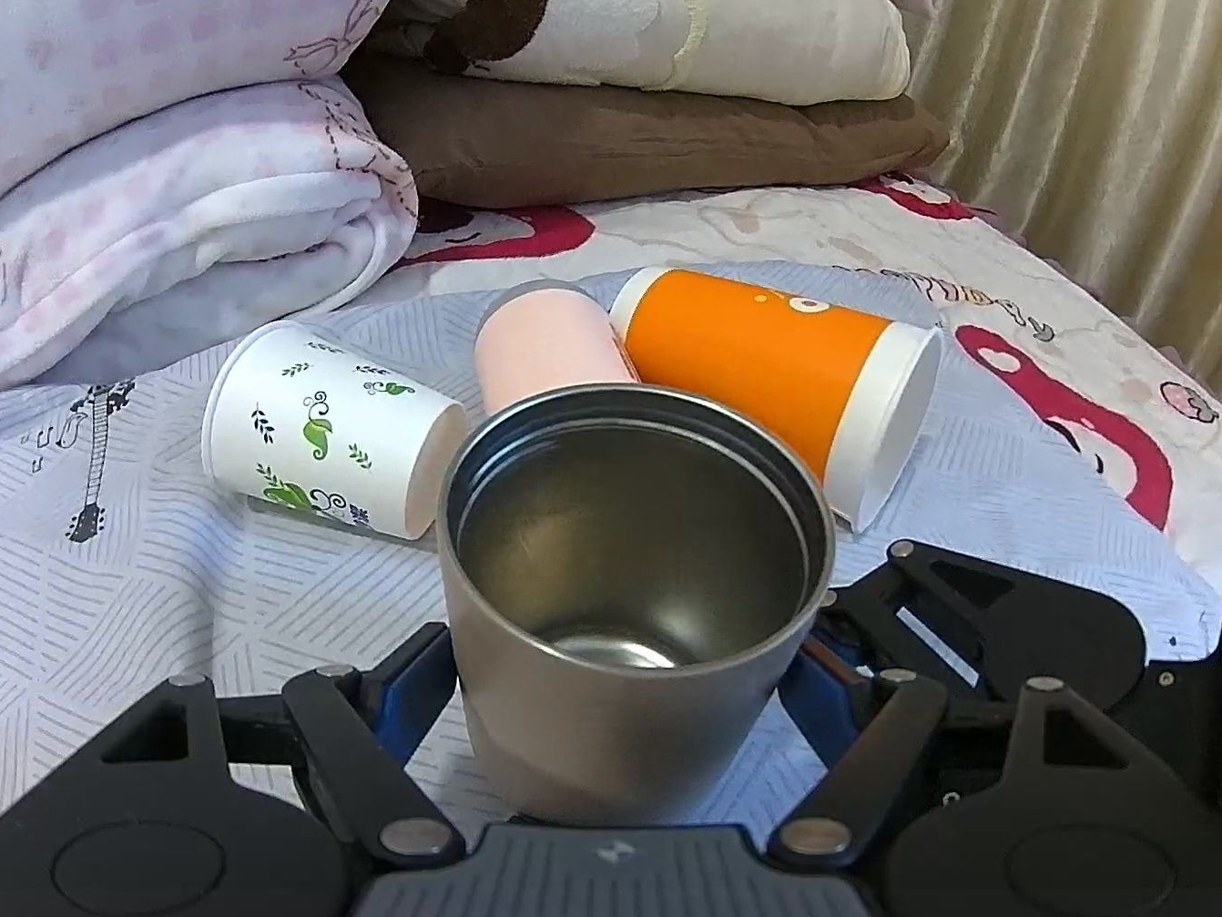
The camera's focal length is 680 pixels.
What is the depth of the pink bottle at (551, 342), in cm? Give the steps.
Actual span ~ 5.6 cm
Edges: (474, 360), (612, 328)
Span in the image = sqrt((612 - 474)**2 + (360 - 328)**2) = 142 px
Distance from the camera = focal length * actual span / span in the image = 680 * 5.6 / 142 = 26.8 cm
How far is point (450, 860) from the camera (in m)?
0.06
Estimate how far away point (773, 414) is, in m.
0.25
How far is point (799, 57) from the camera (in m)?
0.52
